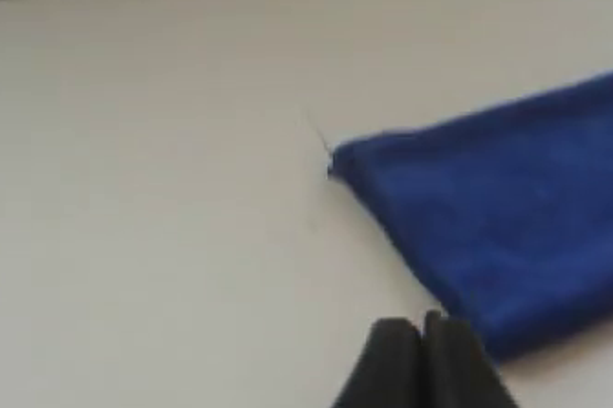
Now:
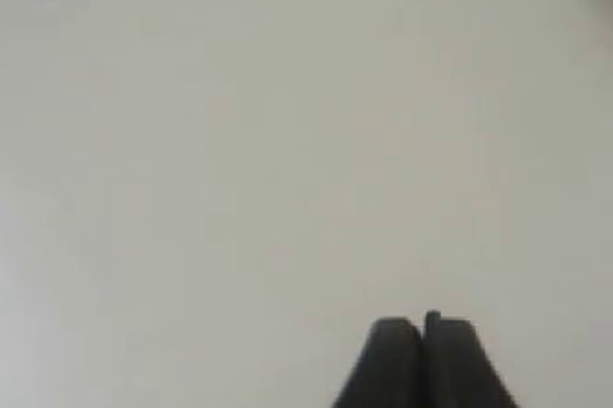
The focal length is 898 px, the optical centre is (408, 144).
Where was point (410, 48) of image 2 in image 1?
[262, 396]
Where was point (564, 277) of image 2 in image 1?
out of view
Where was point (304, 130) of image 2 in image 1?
out of view
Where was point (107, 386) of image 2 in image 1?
out of view
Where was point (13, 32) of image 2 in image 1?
out of view
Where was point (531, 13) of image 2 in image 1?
hidden
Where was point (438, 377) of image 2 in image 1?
on the gripper
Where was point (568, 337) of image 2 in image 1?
out of view
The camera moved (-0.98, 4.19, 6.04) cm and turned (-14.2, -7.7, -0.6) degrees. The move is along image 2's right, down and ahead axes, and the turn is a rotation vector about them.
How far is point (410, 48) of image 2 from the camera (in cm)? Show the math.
In image 1: (262, 396)
Lens distortion: small
With the camera's turn undone = (262, 396) rotated by (14.2, 7.7, 0.6) degrees = (386, 164)
Parallax in y = 164 - 48 = 116 px
Pixels from centre = 164 - 144 = 20 px
Depth = (focal length * move down - pixels from centre * move ahead) / parallax = (898 * 4.19 - 20 * 6.04) / 116 = (3762.62 - 120.8) / 116 = 3641.82 / 116 = 31.4 cm
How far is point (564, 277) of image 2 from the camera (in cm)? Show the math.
In image 1: out of view, so can't triangulate
Estimated depth ~ 24.6 cm
